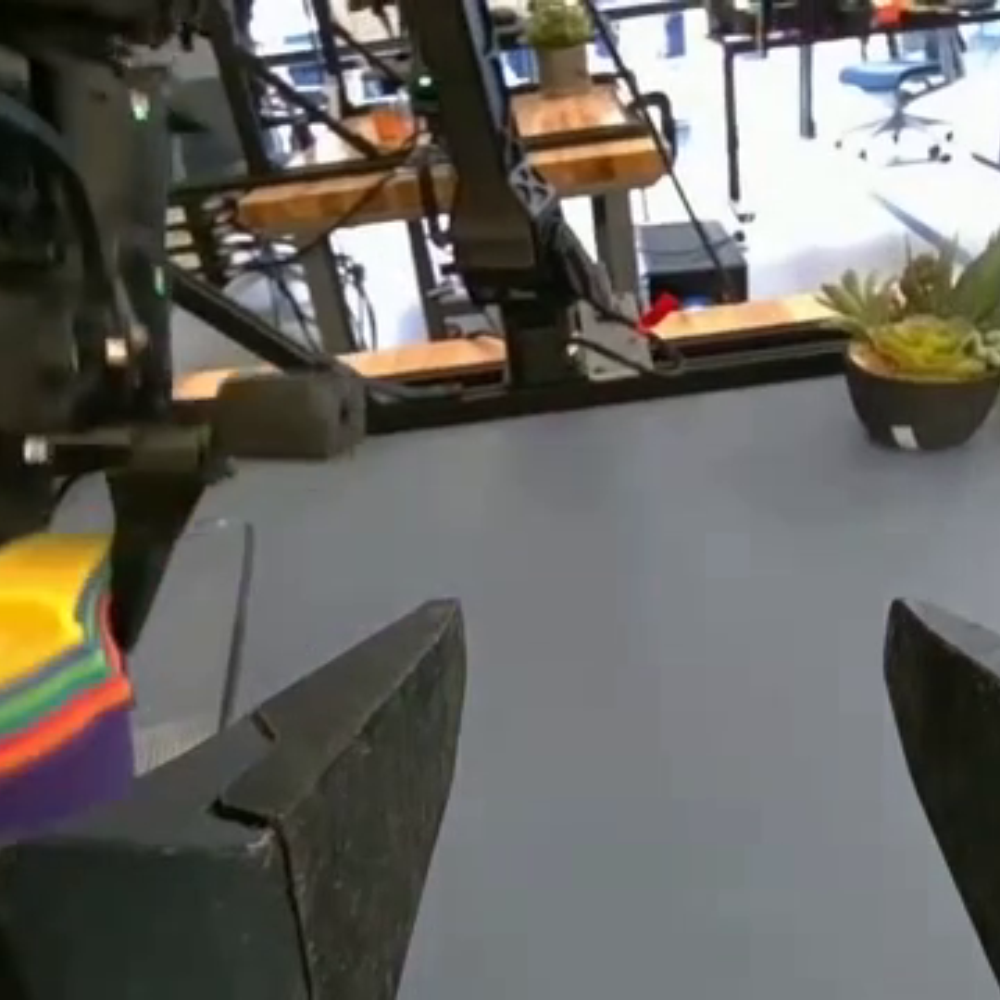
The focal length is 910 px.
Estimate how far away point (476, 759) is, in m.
0.40
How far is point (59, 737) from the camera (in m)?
0.26
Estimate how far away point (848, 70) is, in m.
4.22
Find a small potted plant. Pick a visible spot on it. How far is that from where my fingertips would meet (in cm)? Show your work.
Where the fingertips would meet: at (697, 650), depth: about 10.9 cm
Small potted plant: at (940, 356), depth: about 55.4 cm
Ahead = object depth - fingertip depth = 55.4 - 10.9 = 44.5 cm
Right of the fingertips: about 19.2 cm
Down from the fingertips: about -10.4 cm
Distance = sqrt(ahead^2 + right^2 + down^2) = sqrt(44.5^2 + 19.2^2 + (-10.4)^2) = 49.6 cm
